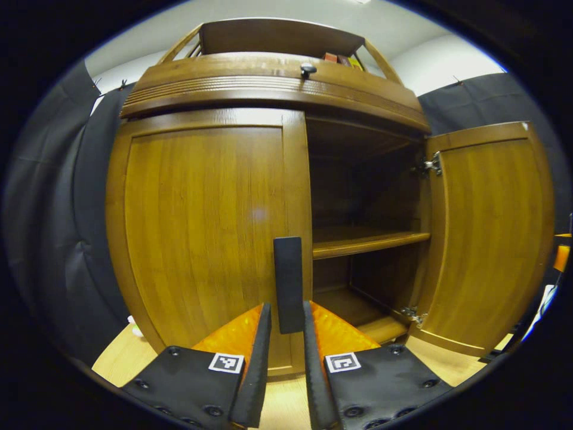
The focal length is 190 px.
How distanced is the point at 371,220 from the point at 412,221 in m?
0.157

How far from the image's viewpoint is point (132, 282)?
181 millimetres

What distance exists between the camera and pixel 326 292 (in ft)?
2.051

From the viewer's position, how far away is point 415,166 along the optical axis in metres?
0.326

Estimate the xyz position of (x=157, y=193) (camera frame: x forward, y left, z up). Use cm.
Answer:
(19.3, 15.7, 3.1)

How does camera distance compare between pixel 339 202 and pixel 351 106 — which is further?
pixel 339 202

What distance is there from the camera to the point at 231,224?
214 millimetres

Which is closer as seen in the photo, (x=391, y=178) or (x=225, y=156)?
(x=225, y=156)

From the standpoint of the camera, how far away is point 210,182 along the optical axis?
0.687 ft

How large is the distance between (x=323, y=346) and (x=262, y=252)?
0.504ft

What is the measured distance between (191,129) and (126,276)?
243 millimetres

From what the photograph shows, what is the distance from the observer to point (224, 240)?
0.212 m

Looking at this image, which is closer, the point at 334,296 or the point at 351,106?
the point at 351,106

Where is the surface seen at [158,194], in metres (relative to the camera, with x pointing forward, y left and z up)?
(0.193, 0.155, 0.028)

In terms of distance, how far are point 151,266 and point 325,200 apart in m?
0.517

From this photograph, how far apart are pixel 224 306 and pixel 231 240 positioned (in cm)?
10.0

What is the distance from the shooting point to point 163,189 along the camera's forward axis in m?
0.195

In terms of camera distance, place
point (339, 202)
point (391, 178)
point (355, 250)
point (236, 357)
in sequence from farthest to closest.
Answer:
point (339, 202) > point (391, 178) > point (355, 250) > point (236, 357)

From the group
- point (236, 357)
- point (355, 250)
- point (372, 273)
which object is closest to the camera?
point (236, 357)

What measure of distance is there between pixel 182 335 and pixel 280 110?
393mm

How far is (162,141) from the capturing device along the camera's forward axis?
19.6 cm

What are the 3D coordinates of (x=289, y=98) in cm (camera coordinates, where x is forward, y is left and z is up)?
(21.8, -0.5, 18.3)

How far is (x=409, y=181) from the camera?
35.1 cm
